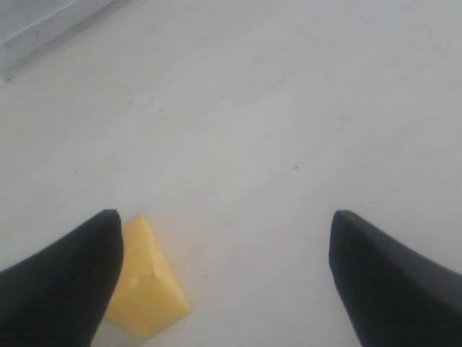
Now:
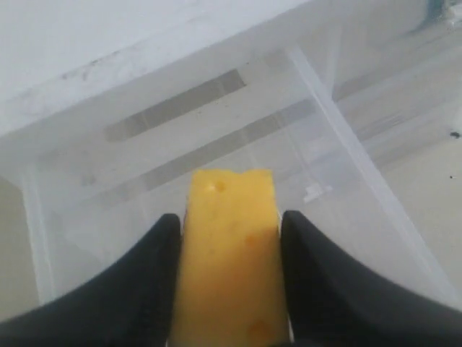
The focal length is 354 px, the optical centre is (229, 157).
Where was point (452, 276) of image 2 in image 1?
[303, 13]
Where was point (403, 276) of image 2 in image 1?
[257, 25]
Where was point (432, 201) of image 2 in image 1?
out of view
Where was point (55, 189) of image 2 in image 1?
out of view
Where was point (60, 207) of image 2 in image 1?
out of view
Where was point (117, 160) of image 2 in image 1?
out of view
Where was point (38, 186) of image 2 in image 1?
out of view
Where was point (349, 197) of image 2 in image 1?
out of view
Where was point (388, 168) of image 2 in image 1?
out of view
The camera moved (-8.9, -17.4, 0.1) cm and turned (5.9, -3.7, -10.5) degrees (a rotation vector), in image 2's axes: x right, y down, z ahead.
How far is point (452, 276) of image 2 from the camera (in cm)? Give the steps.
Match in image 1: (303, 13)
Lens distortion: small
Corrected for the turn = (303, 13) rotated by (-5.9, 3.7, 10.5) degrees = (346, 69)
Shift in y = 69 - 276 = -207 px
Pixels from centre = 69 - 157 = -88 px
Depth = (focal length * move down - pixels from centre * move ahead) / shift = (354 * (-17.4) - (-88) * 0.1) / (-207) = (-6159.6 - (-8.8)) / (-207) = -6150.8 / (-207) = 29.7 cm
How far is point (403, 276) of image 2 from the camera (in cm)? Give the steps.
Match in image 1: (257, 25)
Lens distortion: small
Corrected for the turn = (257, 25) rotated by (-5.9, 3.7, 10.5) degrees = (299, 73)
Shift in y = 73 - 276 = -203 px
Pixels from centre = 73 - 157 = -84 px
Depth = (focal length * move down - pixels from centre * move ahead) / shift = (354 * (-17.4) - (-84) * 0.1) / (-203) = (-6159.6 - (-8.4)) / (-203) = -6151.2 / (-203) = 30.3 cm
